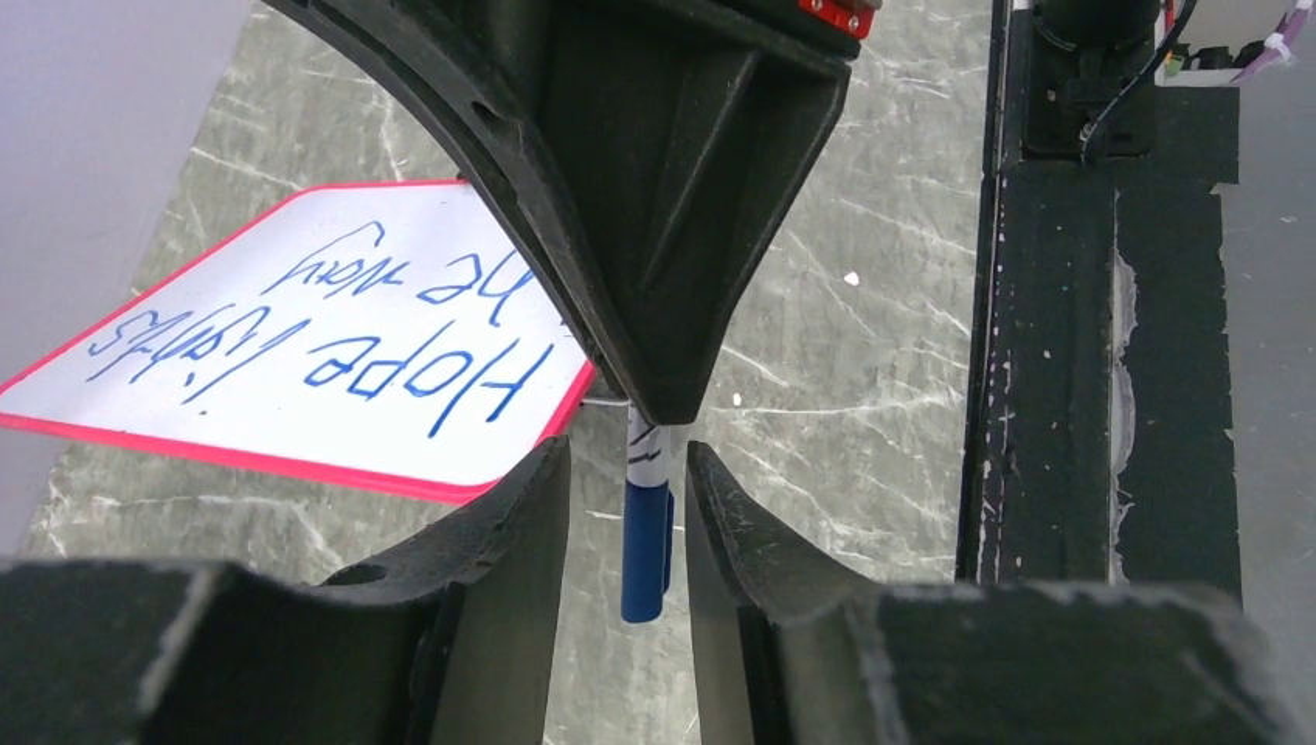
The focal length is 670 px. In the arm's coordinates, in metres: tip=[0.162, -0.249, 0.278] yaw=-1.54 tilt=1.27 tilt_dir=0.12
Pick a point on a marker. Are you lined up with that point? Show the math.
Marker: pixel (651, 503)
Where the gripper would land, going straight down: (646, 468)
Error right in the image ≈ 0.000 m
Error up in the image ≈ -0.008 m
Image right, in the arm's axes = (cos(yaw), sin(yaw)) = (cos(-1.54), sin(-1.54)) = (0.031, -1.000)
Image up, in the arm's axes = (-sin(yaw), cos(yaw)) = (1.000, 0.031)
Move = error right × image right + error up × image up = 0.000 × (0.031, -1.000) + (-0.008) × (1.000, 0.031) = (-0.008, 0.000) m
New position = tip + move = (0.162, -0.249) + (-0.008, 0.000) = (0.154, -0.249) m
Length of the move = √((-0.008)² + 0.000²) = 0.008 m
Lined up (within 0.02 m)? 0.008 < 0.02, so yes
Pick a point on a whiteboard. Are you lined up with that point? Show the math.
Whiteboard: pixel (354, 356)
Where the gripper would land, going straight down: (646, 468)
Error right in the image ≈ -0.188 m
Error up in the image ≈ 0.093 m
Image right, in the arm's axes = (cos(yaw), sin(yaw)) = (cos(-1.54), sin(-1.54)) = (0.031, -1.000)
Image up, in the arm's axes = (-sin(yaw), cos(yaw)) = (1.000, 0.031)
Move = error right × image right + error up × image up = -0.188 × (0.031, -1.000) + 0.093 × (1.000, 0.031) = (0.087, 0.191) m
New position = tip + move = (0.162, -0.249) + (0.087, 0.191) = (0.249, -0.058) m
Length of the move = √(0.087² + 0.191²) = 0.210 m
Lined up (within 0.02 m)? 0.210 ≥ 0.02, so no
